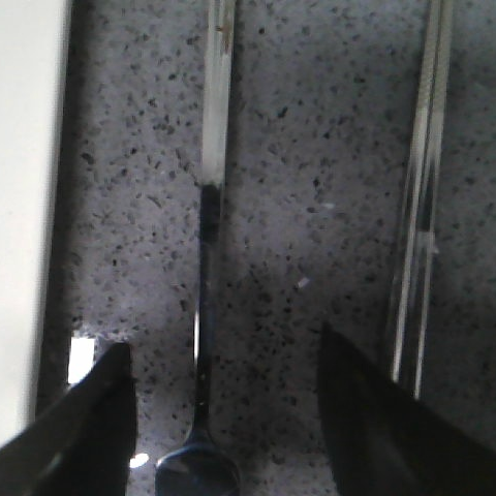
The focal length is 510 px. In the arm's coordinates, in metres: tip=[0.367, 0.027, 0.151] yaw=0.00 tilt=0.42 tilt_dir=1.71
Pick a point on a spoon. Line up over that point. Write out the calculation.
Spoon: pixel (197, 469)
Going straight down, the gripper lands at: (236, 349)
Offset right in the image ~ -0.011 m
Offset up in the image ~ -0.033 m
Image right, in the arm's axes = (cos(yaw), sin(yaw)) = (cos(0.00), sin(0.00)) = (1.000, 0.000)
Image up, in the arm's axes = (-sin(yaw), cos(yaw)) = (0.000, 1.000)
Move = offset right * image right + offset up * image up = -0.011 * (1.000, 0.000) + (-0.033) * (0.000, 1.000) = (-0.011, -0.033) m
Goal = tip + move = (0.367, 0.027) + (-0.011, -0.033) = (0.356, -0.006) m
Length of the move = sqrt((-0.011)**2 + (-0.033)**2) = 0.035 m
Lined up to begin with (within 0.02 m)? 0.035 >= 0.02, so no
